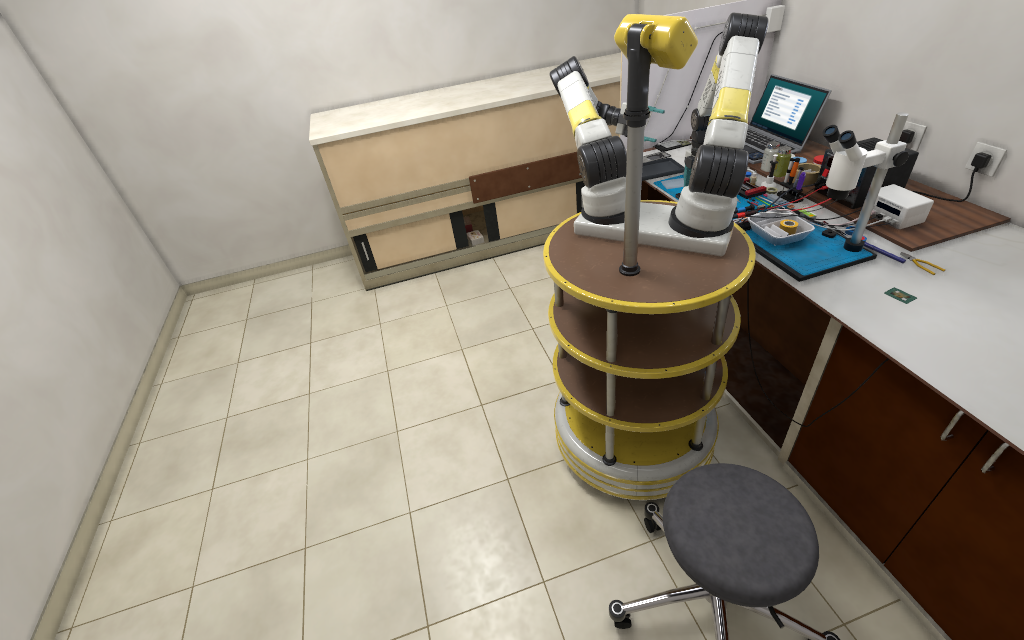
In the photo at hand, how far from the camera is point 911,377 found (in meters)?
1.22

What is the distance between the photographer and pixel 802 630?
1.31 m

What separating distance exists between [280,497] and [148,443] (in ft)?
2.67

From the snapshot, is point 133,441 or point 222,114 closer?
point 133,441

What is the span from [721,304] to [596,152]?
1.731 feet

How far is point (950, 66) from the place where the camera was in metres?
1.53

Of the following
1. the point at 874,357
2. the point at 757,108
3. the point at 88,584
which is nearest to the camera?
the point at 874,357

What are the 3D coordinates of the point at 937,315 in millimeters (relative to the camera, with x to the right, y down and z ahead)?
(1055, -11, 1218)

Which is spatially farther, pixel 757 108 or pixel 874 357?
pixel 757 108

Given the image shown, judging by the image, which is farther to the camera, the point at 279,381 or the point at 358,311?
the point at 358,311

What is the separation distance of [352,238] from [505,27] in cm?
152.1

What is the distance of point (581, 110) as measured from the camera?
1446 millimetres

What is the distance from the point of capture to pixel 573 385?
162.7cm

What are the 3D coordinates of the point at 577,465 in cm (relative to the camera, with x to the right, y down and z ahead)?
(23.4, 52.0, 175.7)

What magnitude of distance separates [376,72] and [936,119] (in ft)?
8.47

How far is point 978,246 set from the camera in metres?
1.41

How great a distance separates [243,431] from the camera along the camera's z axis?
7.322 feet

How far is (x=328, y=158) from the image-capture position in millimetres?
2523

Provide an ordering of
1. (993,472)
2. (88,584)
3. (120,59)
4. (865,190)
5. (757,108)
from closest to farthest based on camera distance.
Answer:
(993,472)
(865,190)
(88,584)
(757,108)
(120,59)

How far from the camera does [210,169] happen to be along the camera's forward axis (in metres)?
2.84

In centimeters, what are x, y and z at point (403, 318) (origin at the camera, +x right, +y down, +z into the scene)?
(-60.9, -0.8, 275.8)

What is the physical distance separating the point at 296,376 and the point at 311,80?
1.64m

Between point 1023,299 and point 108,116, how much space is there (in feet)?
12.35
